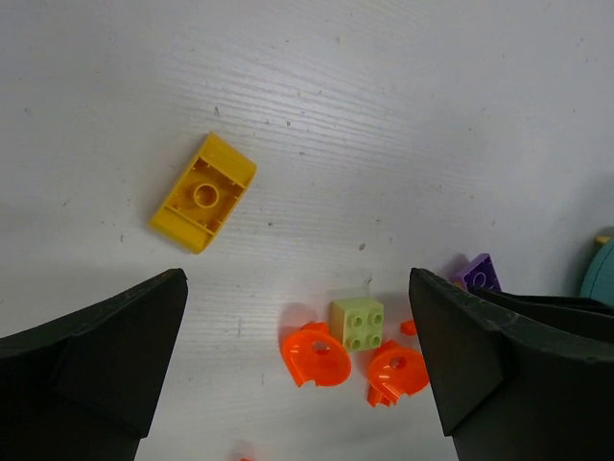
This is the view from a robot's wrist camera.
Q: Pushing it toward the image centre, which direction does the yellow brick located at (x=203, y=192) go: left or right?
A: right
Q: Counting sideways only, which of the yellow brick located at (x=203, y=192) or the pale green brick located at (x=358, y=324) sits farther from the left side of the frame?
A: the pale green brick
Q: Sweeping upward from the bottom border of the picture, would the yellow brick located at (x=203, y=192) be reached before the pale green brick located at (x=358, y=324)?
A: no
